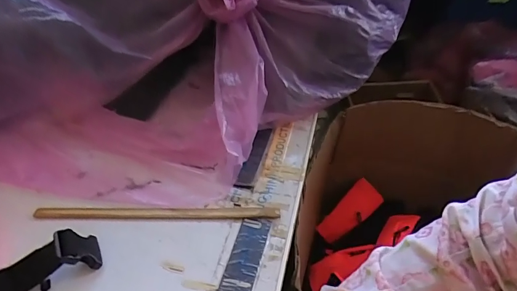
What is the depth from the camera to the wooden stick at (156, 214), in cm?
52.6
